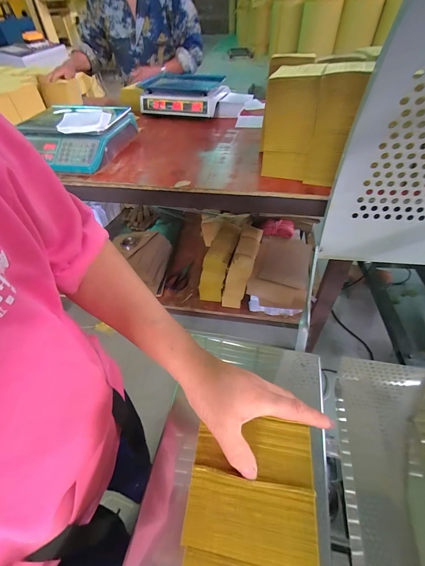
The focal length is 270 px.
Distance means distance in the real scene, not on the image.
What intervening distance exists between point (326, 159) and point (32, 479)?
0.779 meters

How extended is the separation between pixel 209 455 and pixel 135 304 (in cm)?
17.5

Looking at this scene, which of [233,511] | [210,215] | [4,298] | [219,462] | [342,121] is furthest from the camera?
[210,215]

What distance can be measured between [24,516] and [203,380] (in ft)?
0.502

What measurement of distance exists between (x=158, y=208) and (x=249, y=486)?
1.397 m

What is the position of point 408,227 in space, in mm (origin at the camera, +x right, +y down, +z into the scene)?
(384, -108, 528)

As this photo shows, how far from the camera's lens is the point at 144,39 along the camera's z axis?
44.82 inches

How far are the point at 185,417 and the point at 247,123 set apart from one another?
3.621ft

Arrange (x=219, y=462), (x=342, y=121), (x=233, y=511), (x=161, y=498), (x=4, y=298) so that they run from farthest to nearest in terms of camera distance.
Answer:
(x=342, y=121) → (x=161, y=498) → (x=219, y=462) → (x=233, y=511) → (x=4, y=298)

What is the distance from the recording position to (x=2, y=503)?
0.159 metres

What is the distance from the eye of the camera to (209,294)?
1.091 meters

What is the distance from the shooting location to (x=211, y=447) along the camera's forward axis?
0.280m

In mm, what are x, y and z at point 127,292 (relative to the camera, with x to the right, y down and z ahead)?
(-95, 10, 301)

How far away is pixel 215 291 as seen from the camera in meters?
1.064

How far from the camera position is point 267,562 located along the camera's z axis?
0.224 meters

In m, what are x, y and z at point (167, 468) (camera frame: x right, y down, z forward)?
(-0.092, 0.383, 0.555)

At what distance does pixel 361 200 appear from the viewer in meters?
0.509

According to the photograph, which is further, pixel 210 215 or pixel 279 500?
pixel 210 215

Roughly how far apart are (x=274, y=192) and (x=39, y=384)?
0.646 m

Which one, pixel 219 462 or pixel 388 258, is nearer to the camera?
pixel 219 462

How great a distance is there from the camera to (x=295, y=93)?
62.7cm

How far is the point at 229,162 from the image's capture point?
2.697 feet

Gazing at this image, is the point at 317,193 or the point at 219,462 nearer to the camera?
the point at 219,462
